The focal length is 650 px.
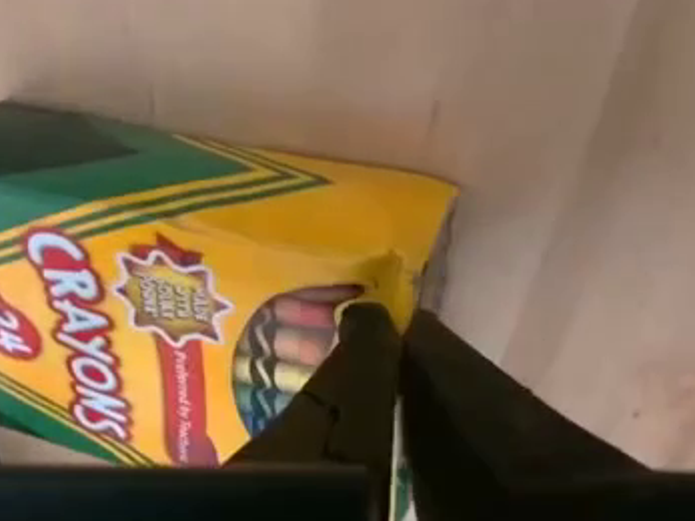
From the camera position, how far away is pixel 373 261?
0.321ft

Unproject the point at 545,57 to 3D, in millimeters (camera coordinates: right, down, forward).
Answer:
(29, -30, 93)

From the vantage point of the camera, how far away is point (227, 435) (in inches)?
4.96

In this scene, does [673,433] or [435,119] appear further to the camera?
[673,433]

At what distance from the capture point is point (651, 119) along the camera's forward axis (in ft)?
0.31

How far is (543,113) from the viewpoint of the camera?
0.321 feet

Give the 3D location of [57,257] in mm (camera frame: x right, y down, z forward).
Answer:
(-51, -1, 114)

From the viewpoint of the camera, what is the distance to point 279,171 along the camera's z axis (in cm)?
11.2

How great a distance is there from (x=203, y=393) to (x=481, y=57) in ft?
0.25

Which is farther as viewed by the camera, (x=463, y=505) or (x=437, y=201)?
(x=437, y=201)

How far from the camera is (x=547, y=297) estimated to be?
117mm

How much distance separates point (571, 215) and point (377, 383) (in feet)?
0.16

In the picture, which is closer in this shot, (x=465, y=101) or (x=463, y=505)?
(x=463, y=505)

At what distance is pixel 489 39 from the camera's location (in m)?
0.09

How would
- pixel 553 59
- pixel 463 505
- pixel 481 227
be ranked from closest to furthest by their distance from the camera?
1. pixel 463 505
2. pixel 553 59
3. pixel 481 227

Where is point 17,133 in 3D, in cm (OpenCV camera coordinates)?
(-6.3, -2.4, 12.1)

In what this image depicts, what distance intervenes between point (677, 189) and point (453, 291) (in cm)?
4.3

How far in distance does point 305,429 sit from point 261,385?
51 mm

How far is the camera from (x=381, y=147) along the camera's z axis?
0.11m

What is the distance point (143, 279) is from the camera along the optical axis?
0.11 meters

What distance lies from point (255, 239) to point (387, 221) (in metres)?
0.02

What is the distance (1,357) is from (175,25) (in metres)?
0.08

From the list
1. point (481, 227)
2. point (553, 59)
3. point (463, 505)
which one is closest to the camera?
point (463, 505)
